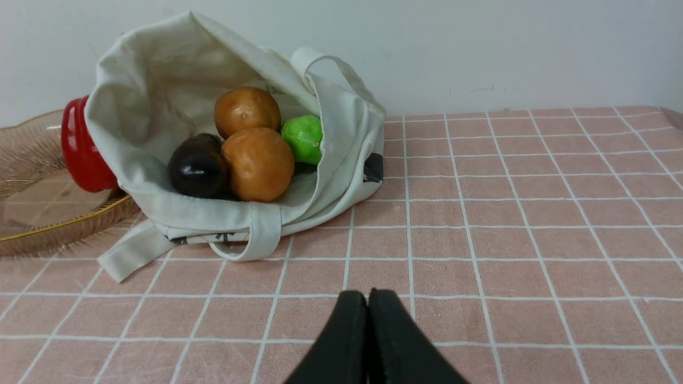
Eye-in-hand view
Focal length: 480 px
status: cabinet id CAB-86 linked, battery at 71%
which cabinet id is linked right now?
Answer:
the linked cabinet id is CAB-86.
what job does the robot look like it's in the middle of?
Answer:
it looks like it's packing or unpacking produce with a bag.
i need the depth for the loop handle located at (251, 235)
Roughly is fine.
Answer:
34 cm.
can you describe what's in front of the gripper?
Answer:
a pale fabric bag lies open on a pinkish surface with a white grid, with some round brown items, a dark one and a green one inside. to the left there's a shallow brown basket or tray with something red by it. the right side of the surface is mostly empty, and a plain pale wall is behind.
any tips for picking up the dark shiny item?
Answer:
grip it gently, it may slip
